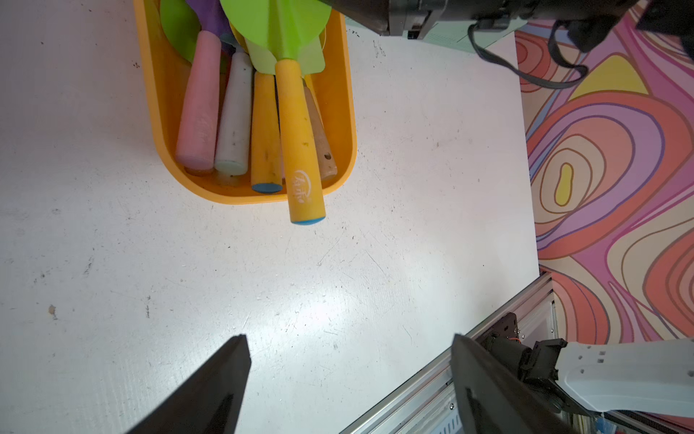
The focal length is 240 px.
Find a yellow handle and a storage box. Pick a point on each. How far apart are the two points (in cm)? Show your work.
Yellow handle: pixel (302, 175), depth ~ 15.4 cm
Storage box: pixel (160, 88), depth ~ 17.5 cm
Offset across the image ~ 12.4 cm
Depth offset = 17.5 - 15.4 = 2.1 cm
Total distance = sqrt(offset across the image**2 + depth offset**2) = sqrt(12.4**2 + 2.1**2) = 12.6 cm
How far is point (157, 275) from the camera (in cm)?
21.3
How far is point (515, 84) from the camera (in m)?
0.544
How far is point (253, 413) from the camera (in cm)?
25.3
